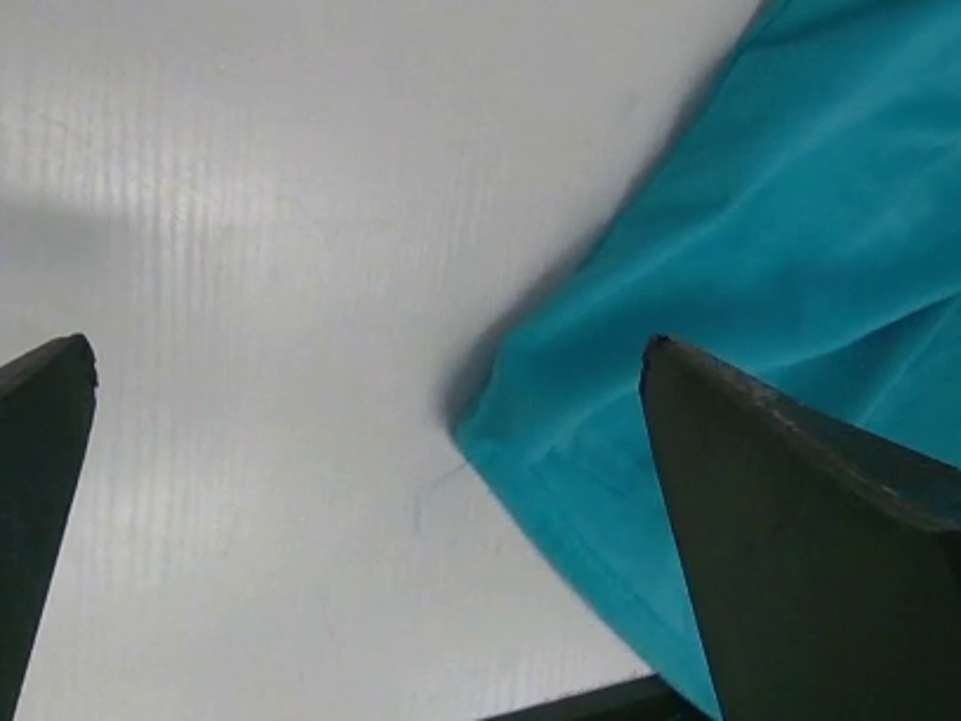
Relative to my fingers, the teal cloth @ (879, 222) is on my right.
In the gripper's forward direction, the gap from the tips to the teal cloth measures 0.197 m.
